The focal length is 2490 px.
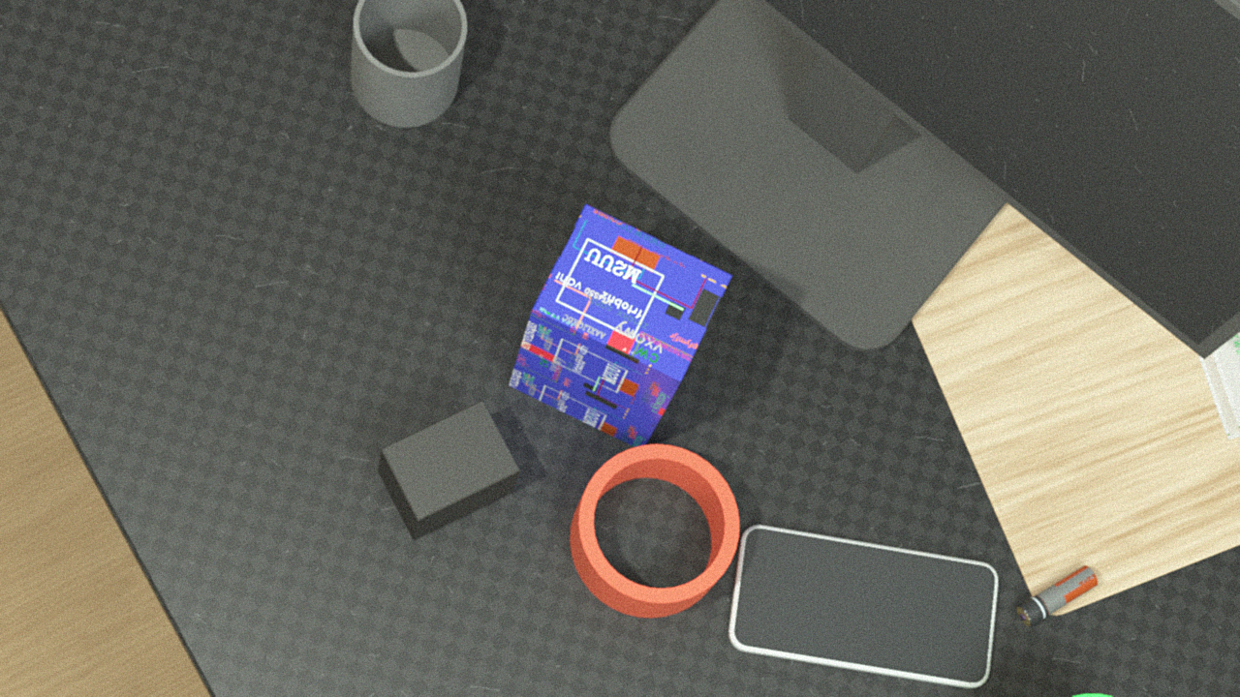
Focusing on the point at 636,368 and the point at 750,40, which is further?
the point at 750,40

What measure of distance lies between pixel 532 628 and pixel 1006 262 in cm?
37.5

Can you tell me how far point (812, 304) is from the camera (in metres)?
1.511

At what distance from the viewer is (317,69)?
152.5 centimetres

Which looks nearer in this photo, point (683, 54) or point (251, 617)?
point (251, 617)

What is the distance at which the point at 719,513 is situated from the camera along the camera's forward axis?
1441 millimetres

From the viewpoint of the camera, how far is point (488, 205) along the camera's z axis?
151.4 cm

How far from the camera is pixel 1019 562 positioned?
1492 mm

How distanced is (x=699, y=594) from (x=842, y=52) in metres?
0.318

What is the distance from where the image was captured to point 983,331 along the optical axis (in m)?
1.531

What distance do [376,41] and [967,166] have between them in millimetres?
376

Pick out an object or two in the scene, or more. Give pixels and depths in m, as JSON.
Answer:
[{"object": "box", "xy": [448, 469], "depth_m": 1.406}]

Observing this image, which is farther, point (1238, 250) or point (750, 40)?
point (750, 40)

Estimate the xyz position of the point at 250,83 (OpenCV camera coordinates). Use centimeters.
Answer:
(-22.5, -16.1, 151.7)

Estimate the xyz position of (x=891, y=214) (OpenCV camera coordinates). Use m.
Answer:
(0.167, -0.083, 1.534)

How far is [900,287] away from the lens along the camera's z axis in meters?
1.521

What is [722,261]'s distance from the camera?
152.3 centimetres

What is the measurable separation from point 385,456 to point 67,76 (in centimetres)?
31.7
